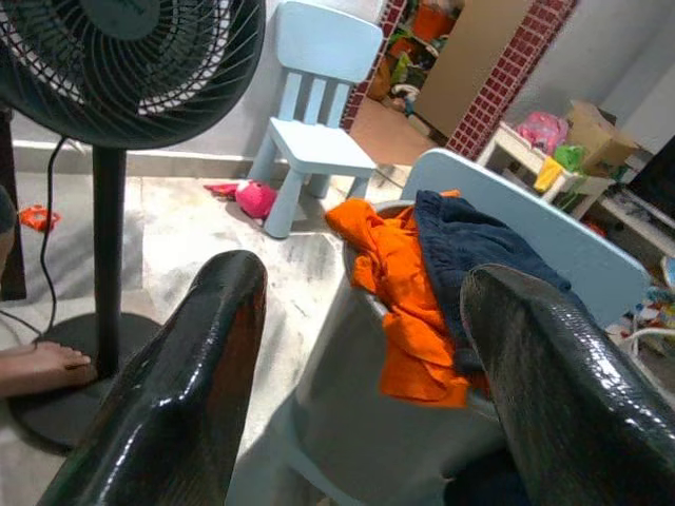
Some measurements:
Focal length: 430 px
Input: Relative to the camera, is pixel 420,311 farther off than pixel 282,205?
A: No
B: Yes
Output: A
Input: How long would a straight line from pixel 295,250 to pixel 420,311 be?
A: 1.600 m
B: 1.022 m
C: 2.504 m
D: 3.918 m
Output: B
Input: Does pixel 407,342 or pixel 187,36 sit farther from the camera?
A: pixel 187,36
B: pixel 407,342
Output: A
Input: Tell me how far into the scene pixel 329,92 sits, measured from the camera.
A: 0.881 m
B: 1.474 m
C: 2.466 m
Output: B
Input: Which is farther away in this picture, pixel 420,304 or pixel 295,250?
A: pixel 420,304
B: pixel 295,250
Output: B
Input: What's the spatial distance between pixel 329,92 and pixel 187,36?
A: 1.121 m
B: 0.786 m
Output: A
